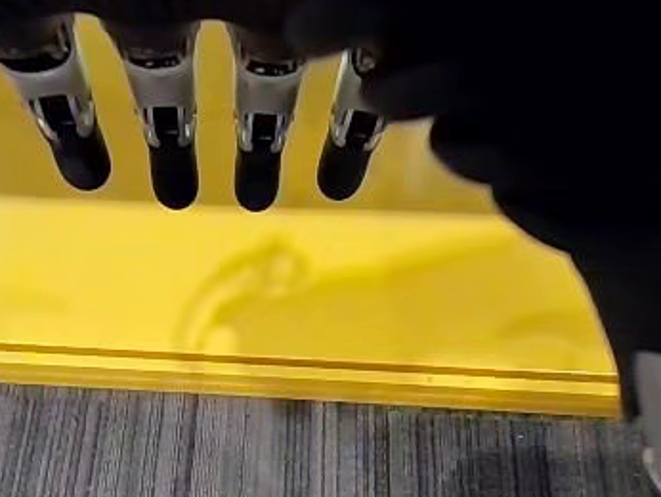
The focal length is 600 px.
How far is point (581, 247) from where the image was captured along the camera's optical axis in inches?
2.99

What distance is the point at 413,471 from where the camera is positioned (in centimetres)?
59.4

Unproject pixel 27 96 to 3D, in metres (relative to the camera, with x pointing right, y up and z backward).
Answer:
(-0.060, 0.031, -0.117)

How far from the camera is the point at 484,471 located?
60.0cm

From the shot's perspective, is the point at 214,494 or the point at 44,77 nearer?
the point at 44,77

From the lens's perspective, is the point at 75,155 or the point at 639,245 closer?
the point at 639,245

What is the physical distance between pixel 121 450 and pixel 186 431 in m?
0.071

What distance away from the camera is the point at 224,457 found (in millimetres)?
581

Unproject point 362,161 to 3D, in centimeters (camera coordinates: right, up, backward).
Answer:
(0.7, 2.2, -16.5)

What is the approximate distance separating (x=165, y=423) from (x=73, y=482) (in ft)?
0.368

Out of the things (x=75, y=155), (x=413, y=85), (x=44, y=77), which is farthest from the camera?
(x=75, y=155)

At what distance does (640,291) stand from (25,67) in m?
0.102

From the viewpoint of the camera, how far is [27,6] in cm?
7.5

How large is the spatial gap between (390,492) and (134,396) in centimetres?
28.3

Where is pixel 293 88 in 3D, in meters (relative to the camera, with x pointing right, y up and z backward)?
(-0.009, 0.034, -0.134)

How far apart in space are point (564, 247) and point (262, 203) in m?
0.134

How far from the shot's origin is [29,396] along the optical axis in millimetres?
586

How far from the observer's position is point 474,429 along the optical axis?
617mm

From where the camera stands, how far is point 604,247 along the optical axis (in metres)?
0.074

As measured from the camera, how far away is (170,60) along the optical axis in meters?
0.115

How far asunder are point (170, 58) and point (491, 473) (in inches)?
23.02

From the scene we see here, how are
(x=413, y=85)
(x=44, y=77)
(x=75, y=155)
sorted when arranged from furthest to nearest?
(x=75, y=155) → (x=44, y=77) → (x=413, y=85)

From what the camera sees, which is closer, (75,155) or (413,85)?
(413,85)
